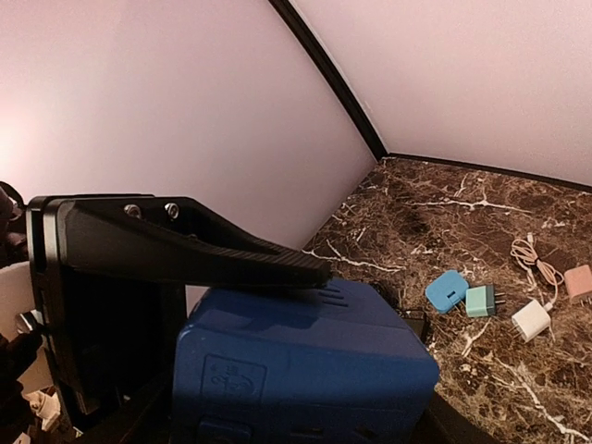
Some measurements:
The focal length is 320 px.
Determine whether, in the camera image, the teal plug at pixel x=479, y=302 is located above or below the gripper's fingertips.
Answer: Above
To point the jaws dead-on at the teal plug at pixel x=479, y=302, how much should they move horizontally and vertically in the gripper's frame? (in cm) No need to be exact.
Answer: Right: 28 cm, then down: 18 cm
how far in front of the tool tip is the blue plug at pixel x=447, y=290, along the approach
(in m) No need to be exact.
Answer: 0.30 m
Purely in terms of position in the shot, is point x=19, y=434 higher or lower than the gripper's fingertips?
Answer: Lower
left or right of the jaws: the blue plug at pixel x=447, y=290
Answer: Right
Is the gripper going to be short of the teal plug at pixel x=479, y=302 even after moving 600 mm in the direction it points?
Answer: No
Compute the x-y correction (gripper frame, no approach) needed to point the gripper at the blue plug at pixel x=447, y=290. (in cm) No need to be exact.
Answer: Right: 25 cm, then down: 20 cm
